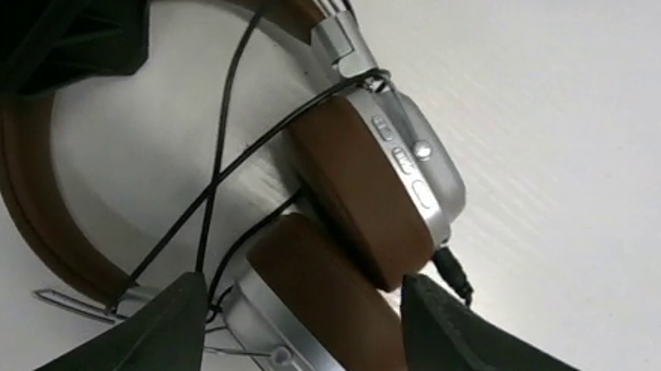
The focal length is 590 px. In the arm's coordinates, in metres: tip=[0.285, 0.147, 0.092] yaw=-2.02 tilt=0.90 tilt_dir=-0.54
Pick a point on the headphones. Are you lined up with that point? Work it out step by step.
Headphones: at (308, 311)
Going straight down, the gripper lands at: (287, 268)
Offset right in the image ≈ 0.007 m
Offset up in the image ≈ -0.014 m
Image right, in the arm's axes = (cos(yaw), sin(yaw)) = (cos(-2.02), sin(-2.02)) = (-0.434, -0.901)
Image up, in the arm's axes = (-sin(yaw), cos(yaw)) = (0.901, -0.434)
Move = offset right * image right + offset up * image up = 0.007 * (-0.434, -0.901) + (-0.014) * (0.901, -0.434) = (-0.016, 0.000) m
Goal = tip + move = (0.285, 0.147) + (-0.016, 0.000) = (0.269, 0.147) m
Length of the move = sqrt((-0.016)^2 + 0.000^2) = 0.016 m
Lined up (within 0.02 m)? 0.016 < 0.02, so yes
